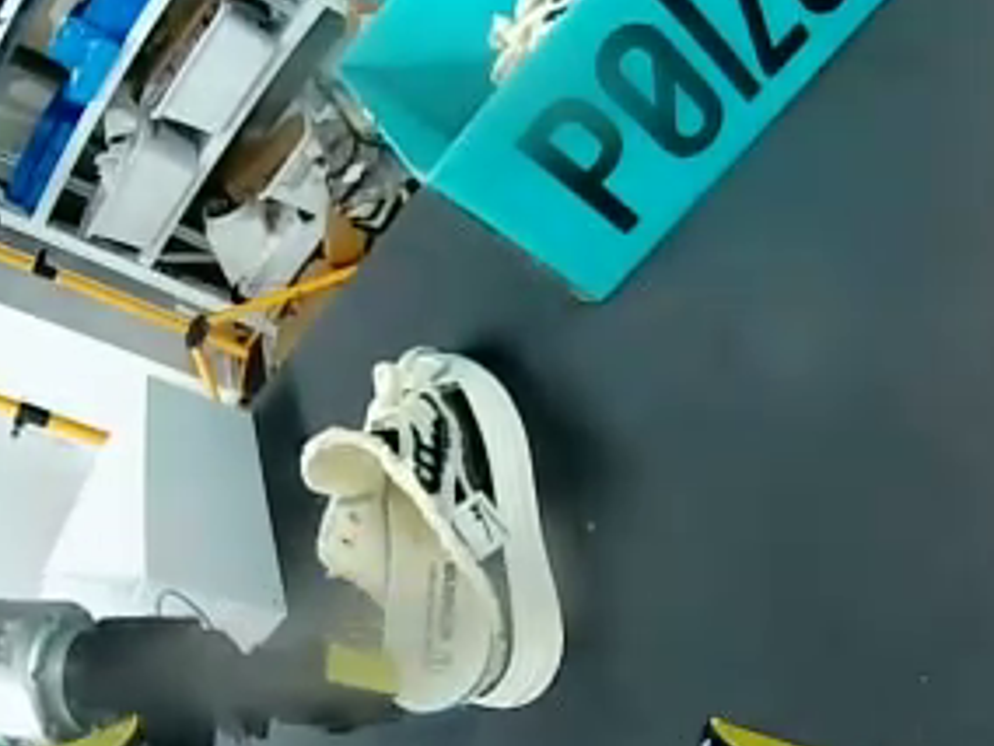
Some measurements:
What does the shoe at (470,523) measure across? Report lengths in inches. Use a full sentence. The shoe at (470,523) has a width of 5.3 in.
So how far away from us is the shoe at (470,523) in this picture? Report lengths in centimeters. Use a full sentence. The shoe at (470,523) sits 41.5 cm from the camera.
